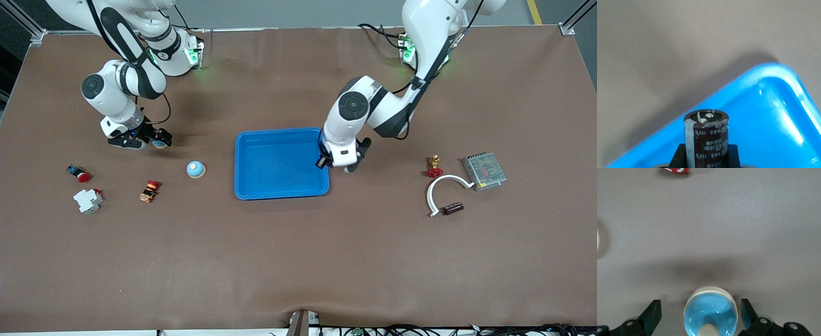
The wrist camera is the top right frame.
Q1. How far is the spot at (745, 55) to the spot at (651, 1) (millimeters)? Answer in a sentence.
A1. The straight-line distance between the spot at (745, 55) and the spot at (651, 1) is 116 mm.

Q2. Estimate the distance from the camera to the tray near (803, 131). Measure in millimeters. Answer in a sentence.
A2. The camera is separated from the tray near (803, 131) by 243 mm.

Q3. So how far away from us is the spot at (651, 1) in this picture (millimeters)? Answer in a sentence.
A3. Looking through the camera, the spot at (651, 1) is about 218 mm away.

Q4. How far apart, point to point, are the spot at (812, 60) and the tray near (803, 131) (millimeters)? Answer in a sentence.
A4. The 3D distance between the spot at (812, 60) and the tray near (803, 131) comes to 88 mm.

